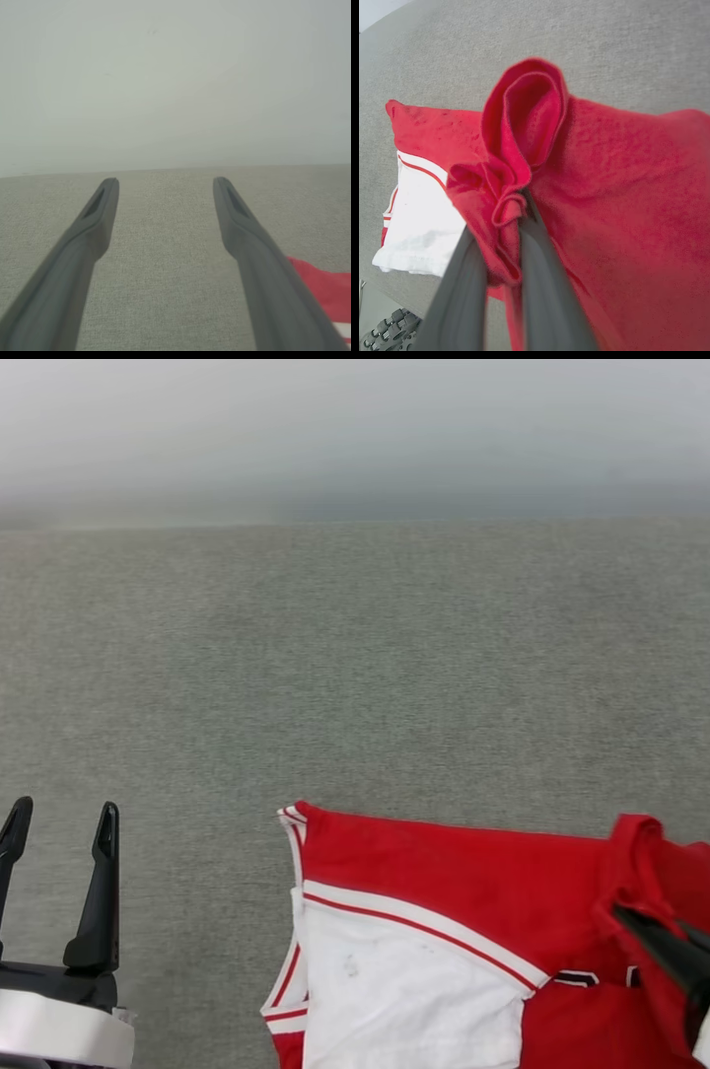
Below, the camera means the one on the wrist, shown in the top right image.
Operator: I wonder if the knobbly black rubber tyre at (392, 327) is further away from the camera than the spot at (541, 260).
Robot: Yes
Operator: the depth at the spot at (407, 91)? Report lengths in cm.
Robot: The estimated depth of the spot at (407, 91) from the camera is 30.6 cm.
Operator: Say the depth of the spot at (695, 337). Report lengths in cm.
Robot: Relative to the camera, the spot at (695, 337) sits at a depth of 12.6 cm.
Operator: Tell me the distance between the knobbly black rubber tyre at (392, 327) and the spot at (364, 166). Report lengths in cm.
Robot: Straight-line distance, the knobbly black rubber tyre at (392, 327) to the spot at (364, 166): 34.3 cm.
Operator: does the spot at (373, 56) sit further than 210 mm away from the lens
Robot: Yes
